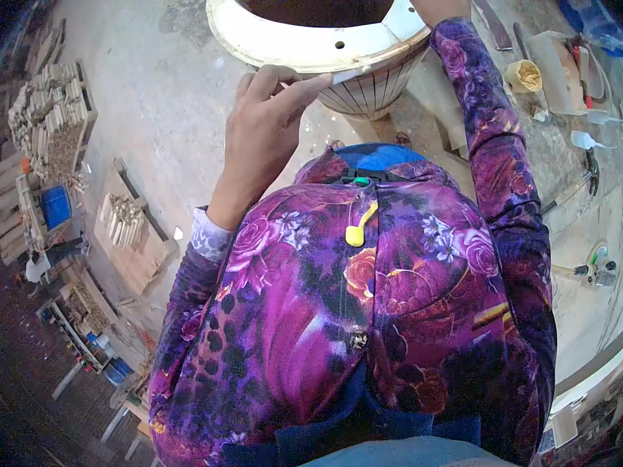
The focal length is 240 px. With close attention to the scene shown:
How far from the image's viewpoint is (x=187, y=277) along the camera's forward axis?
0.28 m

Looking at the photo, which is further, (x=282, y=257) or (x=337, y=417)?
(x=282, y=257)

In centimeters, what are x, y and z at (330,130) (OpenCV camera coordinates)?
(9.1, -51.0, 111.5)

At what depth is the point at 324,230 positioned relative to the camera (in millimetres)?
174

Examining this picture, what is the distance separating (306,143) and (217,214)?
1.02 meters

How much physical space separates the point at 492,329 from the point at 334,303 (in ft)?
0.36

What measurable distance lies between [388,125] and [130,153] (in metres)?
1.87

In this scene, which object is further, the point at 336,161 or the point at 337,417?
the point at 336,161

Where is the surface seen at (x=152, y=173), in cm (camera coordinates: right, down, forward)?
(-119.4, -45.8, 148.4)

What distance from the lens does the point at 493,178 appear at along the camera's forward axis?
186mm

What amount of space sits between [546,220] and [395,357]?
0.45 metres

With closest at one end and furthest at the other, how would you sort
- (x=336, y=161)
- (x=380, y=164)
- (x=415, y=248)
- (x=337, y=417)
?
(x=337, y=417) → (x=415, y=248) → (x=380, y=164) → (x=336, y=161)

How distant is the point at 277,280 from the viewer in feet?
0.53

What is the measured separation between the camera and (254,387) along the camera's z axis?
129mm

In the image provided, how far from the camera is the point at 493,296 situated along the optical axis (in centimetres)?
12.7

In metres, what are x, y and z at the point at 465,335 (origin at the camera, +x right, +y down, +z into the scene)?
(0.098, 0.065, 0.121)

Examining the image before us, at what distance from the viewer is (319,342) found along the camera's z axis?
137mm

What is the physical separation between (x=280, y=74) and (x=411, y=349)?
247mm

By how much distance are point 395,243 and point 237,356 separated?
13.4 cm

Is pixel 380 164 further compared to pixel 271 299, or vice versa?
pixel 380 164

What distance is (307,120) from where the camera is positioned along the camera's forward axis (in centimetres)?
112.6

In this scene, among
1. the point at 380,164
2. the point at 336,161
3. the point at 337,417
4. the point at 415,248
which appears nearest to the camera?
the point at 337,417

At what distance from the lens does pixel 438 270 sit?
5.65 inches
